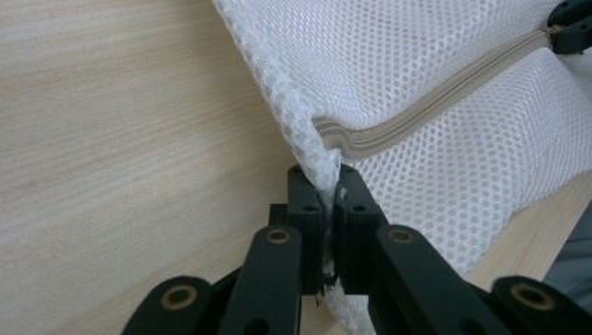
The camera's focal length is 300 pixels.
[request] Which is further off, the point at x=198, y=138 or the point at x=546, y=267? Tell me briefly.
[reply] the point at x=546, y=267
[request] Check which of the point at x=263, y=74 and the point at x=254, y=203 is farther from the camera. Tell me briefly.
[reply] The point at x=254, y=203 is the more distant one.
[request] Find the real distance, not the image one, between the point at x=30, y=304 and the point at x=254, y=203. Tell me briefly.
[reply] ~6.9 cm
